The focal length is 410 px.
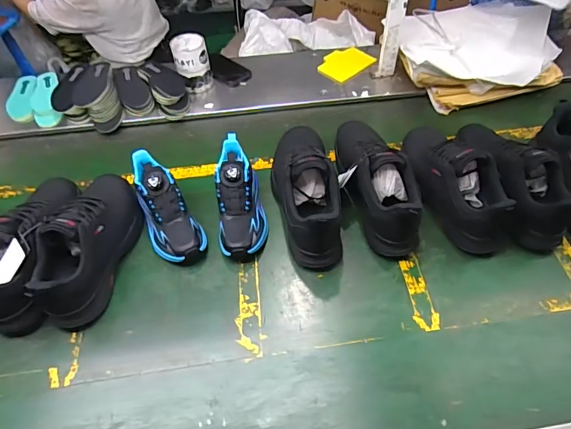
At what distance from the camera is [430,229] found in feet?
2.639

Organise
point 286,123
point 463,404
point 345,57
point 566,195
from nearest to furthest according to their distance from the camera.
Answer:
point 463,404 < point 566,195 < point 286,123 < point 345,57

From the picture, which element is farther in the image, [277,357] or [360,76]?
[360,76]

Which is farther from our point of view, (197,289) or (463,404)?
(197,289)

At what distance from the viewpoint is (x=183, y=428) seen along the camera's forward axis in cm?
61.7

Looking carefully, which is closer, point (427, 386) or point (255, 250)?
point (427, 386)

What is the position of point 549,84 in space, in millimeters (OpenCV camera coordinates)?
(690, -341, 1029)

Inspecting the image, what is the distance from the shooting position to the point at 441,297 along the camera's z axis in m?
0.718

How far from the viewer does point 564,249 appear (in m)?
0.764

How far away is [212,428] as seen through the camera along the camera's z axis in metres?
0.615

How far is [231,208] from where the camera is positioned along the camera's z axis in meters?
0.773

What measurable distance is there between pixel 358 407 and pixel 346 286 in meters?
0.204

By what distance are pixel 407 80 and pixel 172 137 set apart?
2.084ft

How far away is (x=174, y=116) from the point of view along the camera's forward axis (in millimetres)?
1033

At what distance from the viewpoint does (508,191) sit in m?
0.724

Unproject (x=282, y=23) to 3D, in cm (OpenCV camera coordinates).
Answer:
(-1.2, -78.6, 169.7)

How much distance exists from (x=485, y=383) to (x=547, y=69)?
82.6 cm

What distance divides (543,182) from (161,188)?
740mm

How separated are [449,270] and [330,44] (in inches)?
50.42

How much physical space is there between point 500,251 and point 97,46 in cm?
175.0

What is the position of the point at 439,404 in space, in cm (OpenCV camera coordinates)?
(23.5, 28.9, 61.2)

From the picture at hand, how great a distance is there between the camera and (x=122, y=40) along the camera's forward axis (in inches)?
70.73

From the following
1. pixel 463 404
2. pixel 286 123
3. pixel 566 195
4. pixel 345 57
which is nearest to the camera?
pixel 463 404
